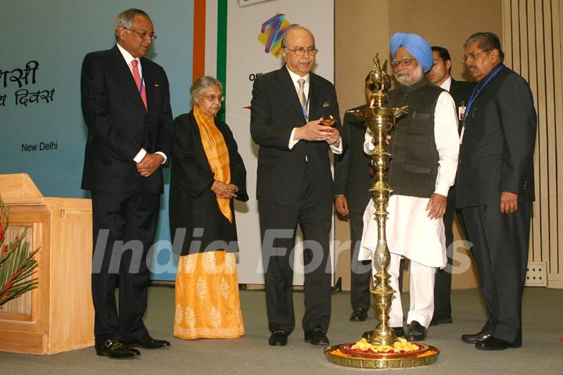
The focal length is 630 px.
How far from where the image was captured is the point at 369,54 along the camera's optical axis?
6879 mm

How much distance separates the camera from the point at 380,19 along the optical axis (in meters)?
6.85

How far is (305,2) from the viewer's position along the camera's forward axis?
704cm

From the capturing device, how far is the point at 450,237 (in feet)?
16.4

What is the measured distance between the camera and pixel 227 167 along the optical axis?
14.6 feet

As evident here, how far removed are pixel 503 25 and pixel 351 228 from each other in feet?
13.0

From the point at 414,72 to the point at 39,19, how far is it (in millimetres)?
6908

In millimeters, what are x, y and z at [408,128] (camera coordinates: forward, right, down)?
(3695, 740, -344)

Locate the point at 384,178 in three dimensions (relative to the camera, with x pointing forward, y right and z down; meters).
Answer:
(3.12, 0.51, -0.04)

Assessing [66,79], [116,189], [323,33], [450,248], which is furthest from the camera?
[66,79]

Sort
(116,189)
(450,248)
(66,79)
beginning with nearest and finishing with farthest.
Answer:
(116,189) → (450,248) → (66,79)

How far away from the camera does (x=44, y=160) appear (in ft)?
28.6

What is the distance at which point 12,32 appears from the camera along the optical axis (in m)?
9.19

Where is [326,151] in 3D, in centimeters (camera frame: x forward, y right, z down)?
(398, 28, -23)

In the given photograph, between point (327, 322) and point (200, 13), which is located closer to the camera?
point (327, 322)

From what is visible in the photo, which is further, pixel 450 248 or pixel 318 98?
pixel 450 248

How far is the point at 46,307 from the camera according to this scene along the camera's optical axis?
3521mm

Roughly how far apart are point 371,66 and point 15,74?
5330 mm

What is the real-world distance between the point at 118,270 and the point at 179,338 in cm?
79

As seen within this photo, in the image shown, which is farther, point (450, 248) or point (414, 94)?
point (450, 248)

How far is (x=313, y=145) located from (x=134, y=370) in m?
1.66

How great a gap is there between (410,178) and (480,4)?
4579mm

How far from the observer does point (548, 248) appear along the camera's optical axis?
740cm
